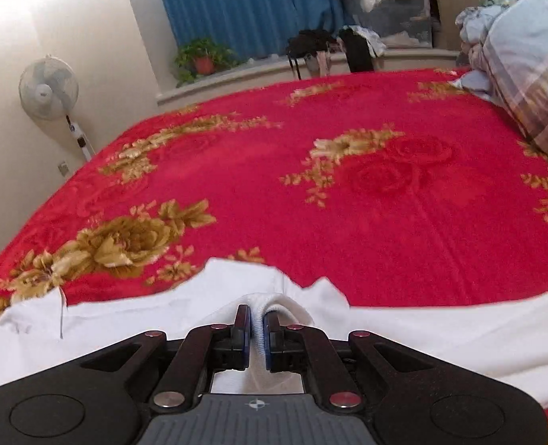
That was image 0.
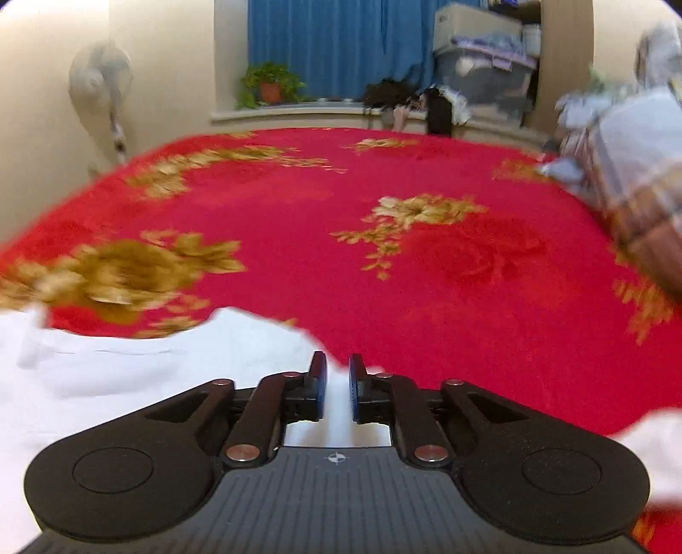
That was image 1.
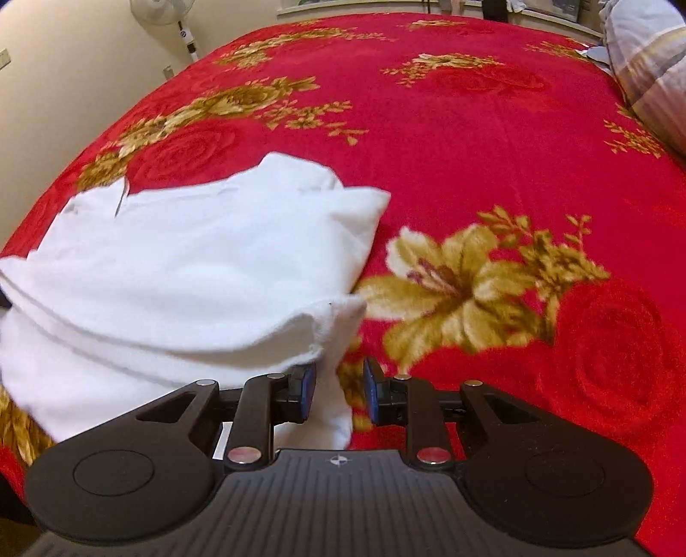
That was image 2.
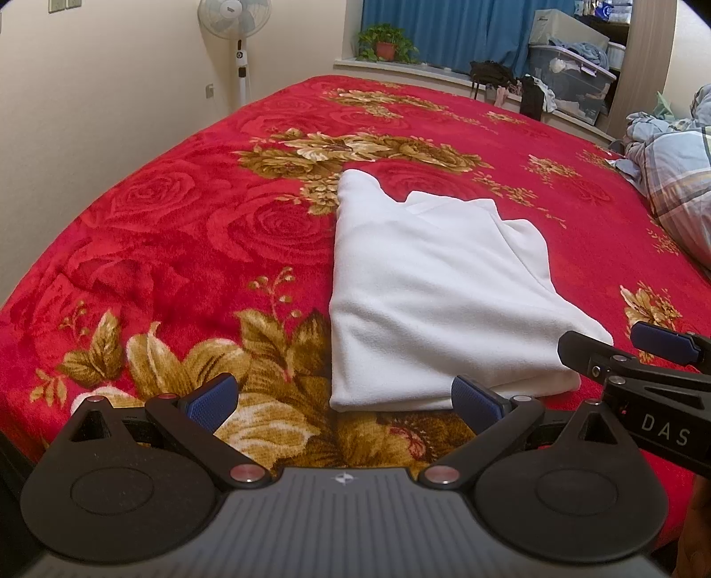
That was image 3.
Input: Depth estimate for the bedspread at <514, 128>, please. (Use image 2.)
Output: Approx. 348 millimetres
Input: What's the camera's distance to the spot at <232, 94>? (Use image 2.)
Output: Approx. 539 millimetres
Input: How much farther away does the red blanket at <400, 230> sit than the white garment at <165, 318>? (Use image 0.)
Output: Approx. 61 millimetres
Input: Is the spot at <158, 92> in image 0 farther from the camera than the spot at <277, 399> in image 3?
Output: Yes
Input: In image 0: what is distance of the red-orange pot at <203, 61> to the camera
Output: Approx. 1884 millimetres
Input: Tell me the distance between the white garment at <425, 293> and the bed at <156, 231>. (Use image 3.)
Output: Approx. 331 millimetres
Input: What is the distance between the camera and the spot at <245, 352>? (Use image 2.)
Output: Approx. 163 millimetres
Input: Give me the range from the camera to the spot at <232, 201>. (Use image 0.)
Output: Approx. 470 millimetres
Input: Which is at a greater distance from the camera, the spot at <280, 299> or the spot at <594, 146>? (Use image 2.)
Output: The spot at <594, 146>
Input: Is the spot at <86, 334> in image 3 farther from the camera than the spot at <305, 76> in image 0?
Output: No
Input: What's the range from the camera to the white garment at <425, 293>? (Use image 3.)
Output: Approx. 249 millimetres
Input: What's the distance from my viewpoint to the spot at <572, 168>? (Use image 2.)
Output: Approx. 291 millimetres
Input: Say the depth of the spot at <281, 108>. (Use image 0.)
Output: Approx. 893 millimetres
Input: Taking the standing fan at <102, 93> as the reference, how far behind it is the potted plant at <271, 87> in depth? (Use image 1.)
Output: Approx. 599 millimetres
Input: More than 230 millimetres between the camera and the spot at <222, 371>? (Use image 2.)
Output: No
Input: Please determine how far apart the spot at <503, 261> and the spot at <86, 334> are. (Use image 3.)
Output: Approx. 416 millimetres
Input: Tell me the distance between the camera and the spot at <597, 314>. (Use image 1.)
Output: Approx. 298 millimetres
